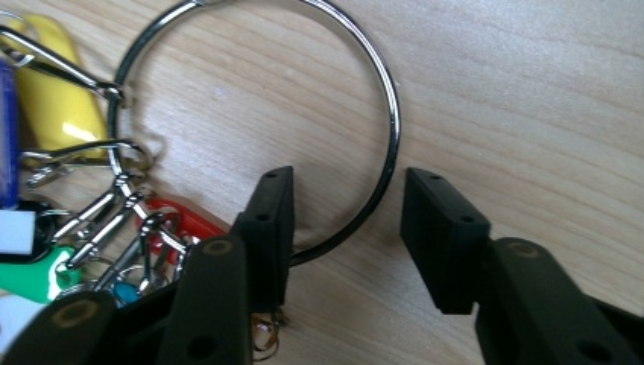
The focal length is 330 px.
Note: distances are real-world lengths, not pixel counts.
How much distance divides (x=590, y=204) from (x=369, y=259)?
0.242 feet

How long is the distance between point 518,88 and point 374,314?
0.088m

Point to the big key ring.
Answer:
(391,114)

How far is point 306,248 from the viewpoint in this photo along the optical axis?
0.115m

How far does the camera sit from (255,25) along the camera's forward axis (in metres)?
0.099

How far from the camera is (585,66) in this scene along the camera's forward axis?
0.319 feet

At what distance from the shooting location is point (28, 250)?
11.2cm

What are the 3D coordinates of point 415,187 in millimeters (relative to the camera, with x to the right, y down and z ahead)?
(24, 1, 85)

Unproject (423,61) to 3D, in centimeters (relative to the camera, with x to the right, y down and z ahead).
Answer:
(3.1, -3.6, 9.9)

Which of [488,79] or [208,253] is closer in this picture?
[208,253]

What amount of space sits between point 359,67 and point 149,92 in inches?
2.65

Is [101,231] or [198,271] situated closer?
[198,271]

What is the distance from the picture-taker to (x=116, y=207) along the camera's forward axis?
0.359 feet

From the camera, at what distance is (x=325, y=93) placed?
103 mm

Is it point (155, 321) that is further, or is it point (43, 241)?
point (43, 241)

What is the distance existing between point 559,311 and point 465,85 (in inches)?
2.78

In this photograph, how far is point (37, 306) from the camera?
0.120 metres

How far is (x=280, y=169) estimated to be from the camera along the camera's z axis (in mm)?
105
